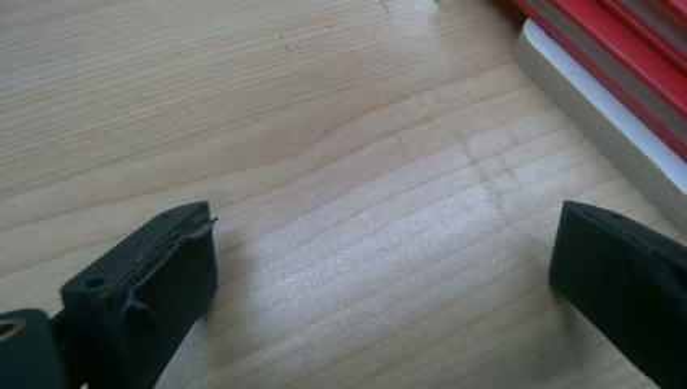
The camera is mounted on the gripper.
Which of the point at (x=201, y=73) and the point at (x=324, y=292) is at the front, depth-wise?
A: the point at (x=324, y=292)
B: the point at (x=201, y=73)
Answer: A
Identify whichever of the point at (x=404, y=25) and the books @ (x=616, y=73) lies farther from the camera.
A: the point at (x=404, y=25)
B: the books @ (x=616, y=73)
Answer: A
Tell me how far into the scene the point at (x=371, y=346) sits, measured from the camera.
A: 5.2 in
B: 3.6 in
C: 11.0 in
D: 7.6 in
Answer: B
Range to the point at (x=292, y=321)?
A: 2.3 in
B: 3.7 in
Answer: B
